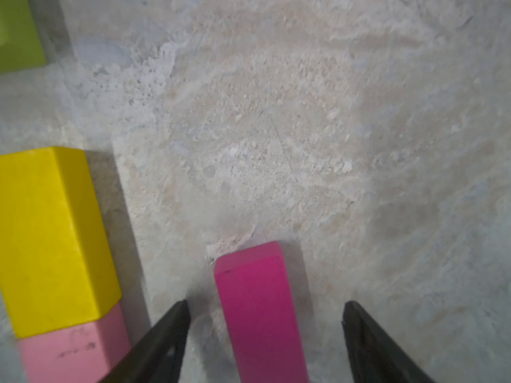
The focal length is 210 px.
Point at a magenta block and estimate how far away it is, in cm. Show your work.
Position in the image: (258, 315)
Edges: (227, 325), (295, 311)
Span in the image = sqrt((295 - 227)^2 + (325 - 311)^2) = 69 px
Real span ≈ 2.8 cm
Distance from the camera = focal length * real span / span in the image = 210 * 2.8 / 69 = 8.5 cm
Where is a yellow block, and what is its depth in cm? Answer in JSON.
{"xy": [43, 232], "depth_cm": 7.7}
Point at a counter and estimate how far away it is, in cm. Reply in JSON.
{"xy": [308, 133], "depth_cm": 10.3}
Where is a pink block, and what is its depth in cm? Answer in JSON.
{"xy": [73, 348], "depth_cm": 8.0}
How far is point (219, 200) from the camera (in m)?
0.099
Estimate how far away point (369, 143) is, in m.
0.109
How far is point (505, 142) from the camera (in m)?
0.122
